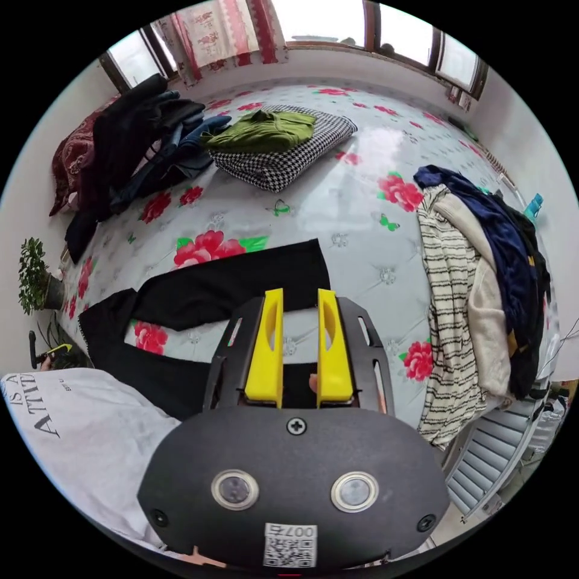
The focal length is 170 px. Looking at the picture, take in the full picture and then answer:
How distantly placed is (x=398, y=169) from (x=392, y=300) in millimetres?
542

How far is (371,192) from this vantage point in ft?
1.48

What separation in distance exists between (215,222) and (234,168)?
0.21 meters

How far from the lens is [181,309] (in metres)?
0.41

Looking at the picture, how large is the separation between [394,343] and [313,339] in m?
0.20

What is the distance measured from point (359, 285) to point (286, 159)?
1.286 feet

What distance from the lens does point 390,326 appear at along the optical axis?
360 mm

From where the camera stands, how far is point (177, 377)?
36.7 cm

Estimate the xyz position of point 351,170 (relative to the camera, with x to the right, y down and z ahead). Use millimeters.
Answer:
(215, -434, 477)

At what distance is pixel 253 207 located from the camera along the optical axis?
47.1 centimetres

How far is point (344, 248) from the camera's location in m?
0.41

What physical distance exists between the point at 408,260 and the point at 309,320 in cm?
31.7

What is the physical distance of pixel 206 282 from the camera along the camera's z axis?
41.4cm

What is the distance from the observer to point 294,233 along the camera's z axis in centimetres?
43.4

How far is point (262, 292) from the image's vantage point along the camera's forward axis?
0.40 meters

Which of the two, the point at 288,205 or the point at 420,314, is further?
the point at 288,205

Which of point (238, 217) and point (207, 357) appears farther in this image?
point (238, 217)

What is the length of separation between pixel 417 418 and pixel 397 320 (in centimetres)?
27.8

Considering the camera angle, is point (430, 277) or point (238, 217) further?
point (238, 217)

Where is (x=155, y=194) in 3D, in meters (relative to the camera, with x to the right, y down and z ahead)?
(-0.639, -0.473, 0.566)

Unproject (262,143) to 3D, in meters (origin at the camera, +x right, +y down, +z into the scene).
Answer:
(-0.077, -0.417, 0.354)
